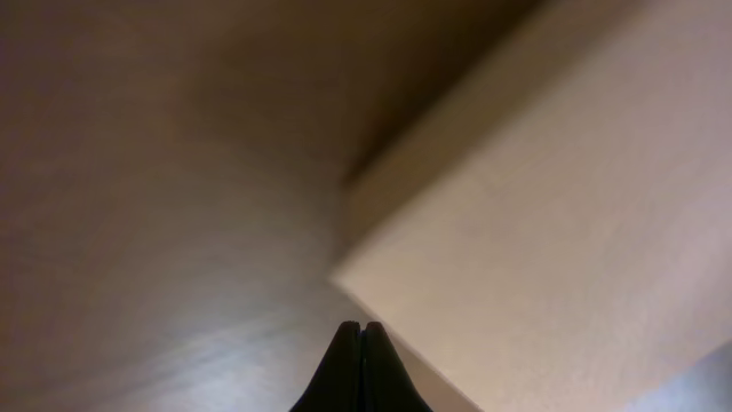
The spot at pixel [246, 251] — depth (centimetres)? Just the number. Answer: 24.3
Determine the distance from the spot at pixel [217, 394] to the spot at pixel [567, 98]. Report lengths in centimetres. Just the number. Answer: 29.8
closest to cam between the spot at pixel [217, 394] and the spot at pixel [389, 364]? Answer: spot at pixel [389, 364]
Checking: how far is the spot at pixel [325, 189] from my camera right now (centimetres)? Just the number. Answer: 23.1
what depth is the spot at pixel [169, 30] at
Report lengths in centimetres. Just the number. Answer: 19.9
